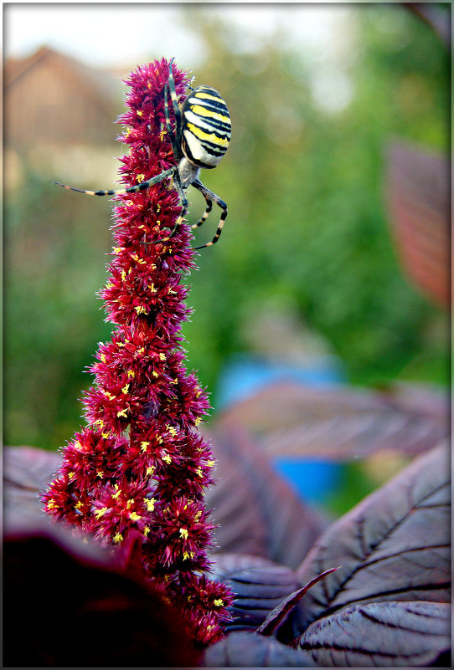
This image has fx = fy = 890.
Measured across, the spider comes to 2.4 cm.
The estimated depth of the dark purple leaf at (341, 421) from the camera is 20.3 cm.
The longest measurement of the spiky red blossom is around 7.1 cm.
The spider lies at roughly 12.5 cm from the camera.
